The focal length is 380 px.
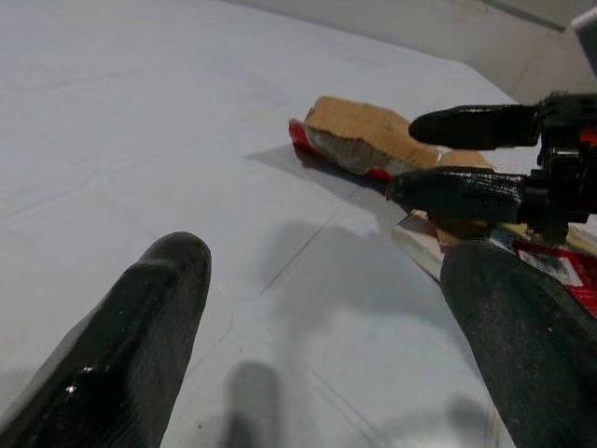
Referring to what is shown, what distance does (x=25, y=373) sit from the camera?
0.407ft

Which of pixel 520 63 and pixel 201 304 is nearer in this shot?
pixel 201 304

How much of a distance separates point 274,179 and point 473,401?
0.167 metres

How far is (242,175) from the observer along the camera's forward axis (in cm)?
24.6

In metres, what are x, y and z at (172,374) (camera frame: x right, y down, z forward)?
(-0.026, 0.030, 0.075)

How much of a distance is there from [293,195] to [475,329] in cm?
17.1

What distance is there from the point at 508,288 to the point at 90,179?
20.6 centimetres

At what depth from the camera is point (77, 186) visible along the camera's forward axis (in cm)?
19.9

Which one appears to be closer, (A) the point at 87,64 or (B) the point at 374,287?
(B) the point at 374,287

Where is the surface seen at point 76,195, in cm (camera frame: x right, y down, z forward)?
(-11.6, -1.4, 19.3)

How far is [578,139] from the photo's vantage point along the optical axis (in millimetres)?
165

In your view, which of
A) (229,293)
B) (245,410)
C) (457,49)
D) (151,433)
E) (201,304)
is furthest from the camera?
(457,49)

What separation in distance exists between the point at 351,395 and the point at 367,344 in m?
0.027

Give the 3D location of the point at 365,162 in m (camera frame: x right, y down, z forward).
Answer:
(0.042, -0.040, 0.254)

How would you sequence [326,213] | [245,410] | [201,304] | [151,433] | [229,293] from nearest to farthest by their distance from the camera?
[151,433] < [201,304] < [245,410] < [229,293] < [326,213]

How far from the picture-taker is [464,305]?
92mm

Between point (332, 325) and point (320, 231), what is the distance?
6.6 centimetres

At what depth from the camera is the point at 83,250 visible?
0.168m

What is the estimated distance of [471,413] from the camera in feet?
0.524

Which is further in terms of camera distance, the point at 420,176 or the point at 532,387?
the point at 420,176

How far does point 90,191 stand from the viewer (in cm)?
19.8

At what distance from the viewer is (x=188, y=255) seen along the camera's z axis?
86 millimetres

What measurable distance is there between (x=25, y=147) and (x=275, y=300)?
166 mm
